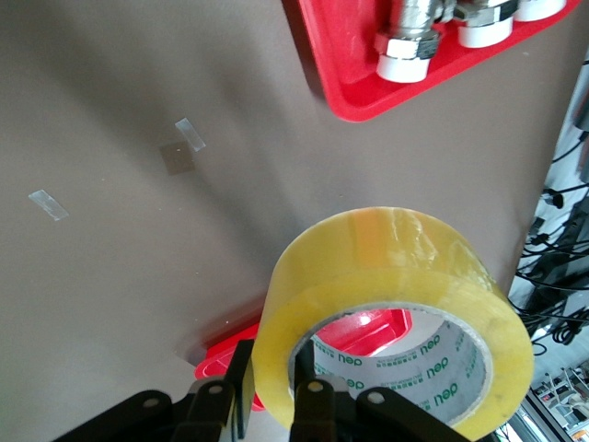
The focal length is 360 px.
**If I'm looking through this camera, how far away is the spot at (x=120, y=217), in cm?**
33.9

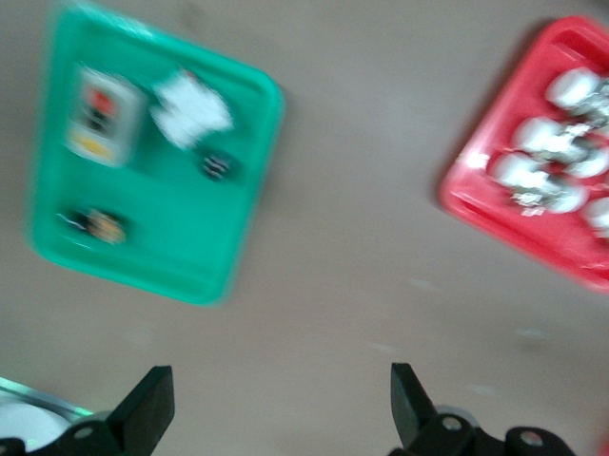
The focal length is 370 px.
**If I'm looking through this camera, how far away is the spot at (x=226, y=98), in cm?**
46.3

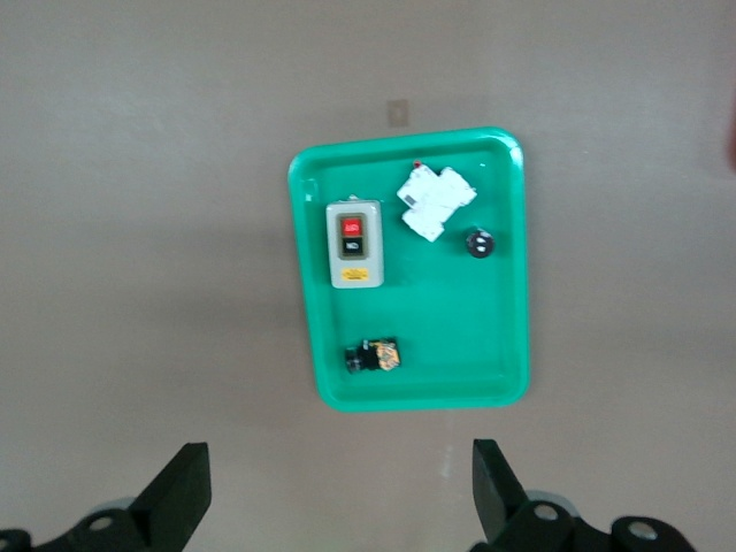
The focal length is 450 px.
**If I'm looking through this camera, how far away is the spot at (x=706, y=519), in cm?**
58.3

